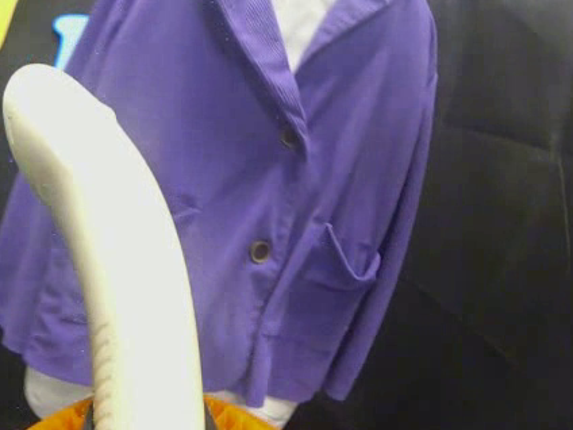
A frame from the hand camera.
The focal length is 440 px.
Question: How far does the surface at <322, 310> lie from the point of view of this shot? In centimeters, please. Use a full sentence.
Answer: The distance from the camera to the surface at <322, 310> is 47 centimeters.

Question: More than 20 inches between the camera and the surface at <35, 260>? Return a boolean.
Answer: false

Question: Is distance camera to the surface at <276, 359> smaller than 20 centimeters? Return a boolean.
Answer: false

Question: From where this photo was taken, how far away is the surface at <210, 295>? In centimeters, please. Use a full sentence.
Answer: The distance between the lens and the surface at <210, 295> is 41 centimeters.

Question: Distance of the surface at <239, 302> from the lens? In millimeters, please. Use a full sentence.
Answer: The camera sees the surface at <239, 302> at a depth of 424 millimeters.

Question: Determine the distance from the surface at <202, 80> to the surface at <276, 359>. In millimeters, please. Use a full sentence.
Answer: The distance of the surface at <202, 80> from the surface at <276, 359> is about 336 millimeters.

